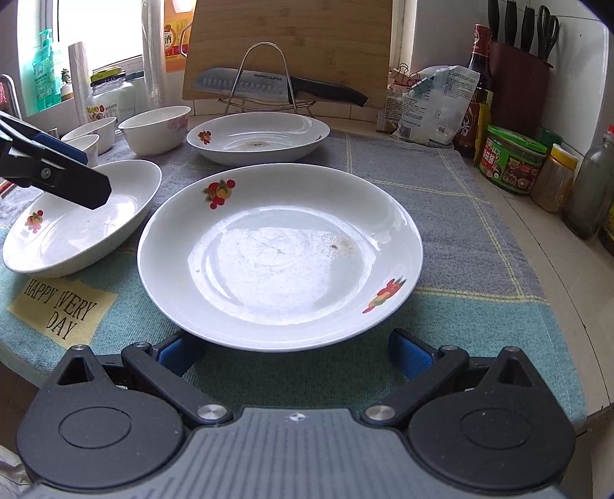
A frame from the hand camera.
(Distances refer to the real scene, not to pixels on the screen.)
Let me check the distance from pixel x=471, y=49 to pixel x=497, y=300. 51.0 centimeters
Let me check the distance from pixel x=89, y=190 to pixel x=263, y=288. 11.8 centimeters
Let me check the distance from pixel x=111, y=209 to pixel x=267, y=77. 32.1 centimeters
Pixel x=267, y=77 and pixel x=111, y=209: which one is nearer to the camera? pixel x=111, y=209
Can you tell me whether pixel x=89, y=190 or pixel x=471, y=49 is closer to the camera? pixel x=89, y=190
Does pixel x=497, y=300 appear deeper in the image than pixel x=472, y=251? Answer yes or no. no
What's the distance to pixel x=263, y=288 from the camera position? 17.9 centimeters
